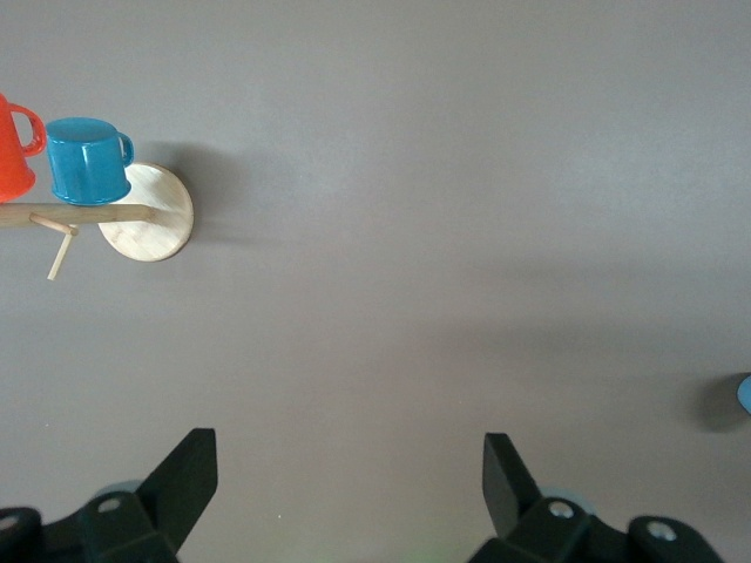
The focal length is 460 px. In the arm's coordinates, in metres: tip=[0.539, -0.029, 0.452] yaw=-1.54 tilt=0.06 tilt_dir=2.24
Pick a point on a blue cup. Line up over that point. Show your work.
Blue cup: pixel (89, 153)
Going straight down, the gripper lands at: (387, 290)
Gap right in the image ≈ -0.292 m
Gap up in the image ≈ 0.165 m
Image right, in the arm's axes = (cos(yaw), sin(yaw)) = (cos(-1.54), sin(-1.54)) = (0.031, -1.000)
Image up, in the arm's axes = (-sin(yaw), cos(yaw)) = (1.000, 0.031)
Move = gap right · image right + gap up · image up = -0.292 · (0.031, -1.000) + 0.165 · (1.000, 0.031) = (0.156, 0.297) m
Goal = tip + move = (0.539, -0.029) + (0.156, 0.297) = (0.695, 0.268) m
Length of the move = √(0.156² + 0.297²) = 0.335 m
Lined up before moving (within 0.02 m)? 0.335 ≥ 0.02, so no
